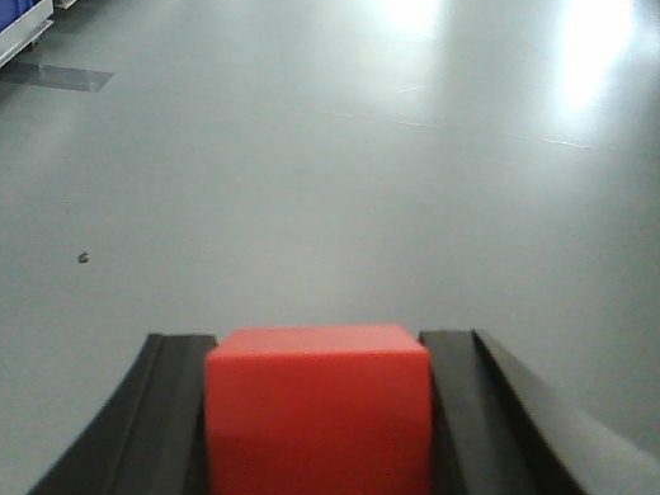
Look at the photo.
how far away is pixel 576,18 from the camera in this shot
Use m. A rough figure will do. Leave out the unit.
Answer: 2.5
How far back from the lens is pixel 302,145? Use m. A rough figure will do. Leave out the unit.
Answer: 1.8
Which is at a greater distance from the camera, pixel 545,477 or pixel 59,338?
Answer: pixel 59,338
